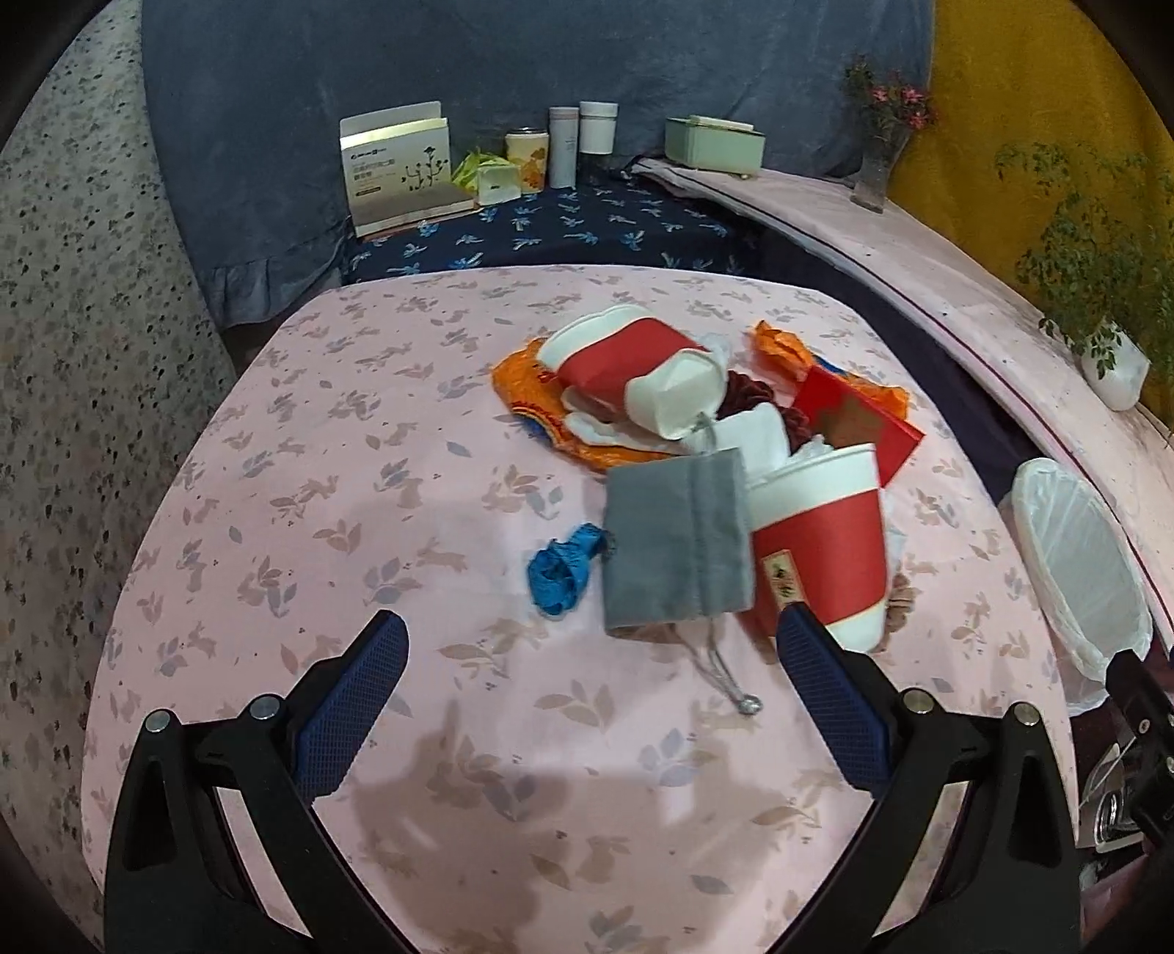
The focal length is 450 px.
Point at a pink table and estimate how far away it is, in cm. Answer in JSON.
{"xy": [367, 514], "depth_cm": 24.2}
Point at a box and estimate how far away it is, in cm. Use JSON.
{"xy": [400, 168], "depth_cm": 64.7}
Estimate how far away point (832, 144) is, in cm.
86.9
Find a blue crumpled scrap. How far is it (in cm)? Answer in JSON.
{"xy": [563, 567], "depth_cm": 20.5}
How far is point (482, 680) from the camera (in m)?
0.185
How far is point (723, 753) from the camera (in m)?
0.166
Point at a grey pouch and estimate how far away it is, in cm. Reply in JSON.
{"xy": [679, 543], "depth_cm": 18.7}
